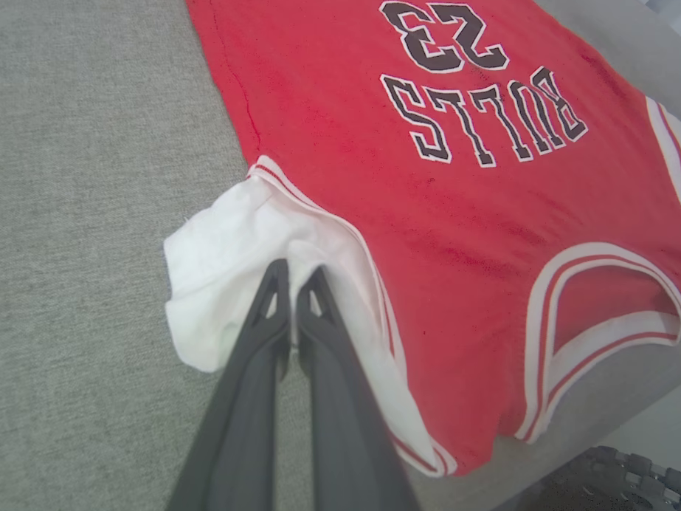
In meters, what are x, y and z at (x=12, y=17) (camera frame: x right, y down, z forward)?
(-0.192, -0.140, 0.184)

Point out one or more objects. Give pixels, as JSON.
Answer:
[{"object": "black ribbed wheel", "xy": [616, 482]}]

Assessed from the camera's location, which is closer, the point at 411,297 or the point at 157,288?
the point at 157,288

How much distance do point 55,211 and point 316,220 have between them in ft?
0.39

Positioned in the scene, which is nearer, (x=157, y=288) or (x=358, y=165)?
(x=157, y=288)

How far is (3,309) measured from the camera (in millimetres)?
132

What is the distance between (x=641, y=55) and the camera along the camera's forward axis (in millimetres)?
389

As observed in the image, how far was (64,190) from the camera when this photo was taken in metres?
0.15

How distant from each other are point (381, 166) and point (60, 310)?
0.562ft

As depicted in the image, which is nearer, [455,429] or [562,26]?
[455,429]

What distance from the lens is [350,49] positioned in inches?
9.56

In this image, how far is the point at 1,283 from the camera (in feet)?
0.44

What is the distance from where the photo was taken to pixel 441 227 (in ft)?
0.68

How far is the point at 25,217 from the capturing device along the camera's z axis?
0.14 m

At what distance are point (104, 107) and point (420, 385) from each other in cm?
21.0

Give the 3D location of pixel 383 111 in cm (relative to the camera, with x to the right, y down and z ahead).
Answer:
(2.7, -9.0, 22.6)

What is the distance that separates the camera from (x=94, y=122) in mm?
170

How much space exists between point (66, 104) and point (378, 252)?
178 mm
